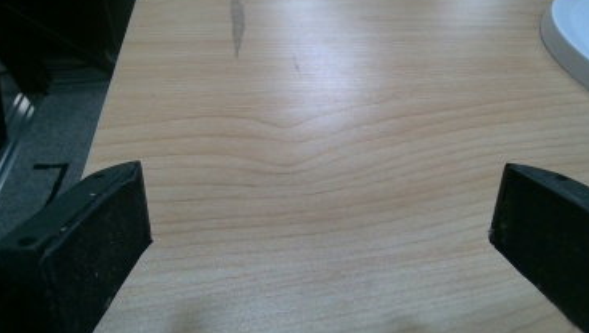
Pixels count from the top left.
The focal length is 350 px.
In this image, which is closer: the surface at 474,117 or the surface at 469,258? surface at 469,258
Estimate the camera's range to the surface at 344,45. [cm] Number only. 22.2
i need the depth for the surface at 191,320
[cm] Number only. 10.8
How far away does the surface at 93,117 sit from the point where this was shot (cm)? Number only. 122.0
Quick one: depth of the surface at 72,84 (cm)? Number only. 134.4
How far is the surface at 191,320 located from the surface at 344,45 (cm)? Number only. 18.2
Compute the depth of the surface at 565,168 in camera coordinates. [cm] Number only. 16.1
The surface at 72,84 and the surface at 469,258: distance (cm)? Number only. 158.5
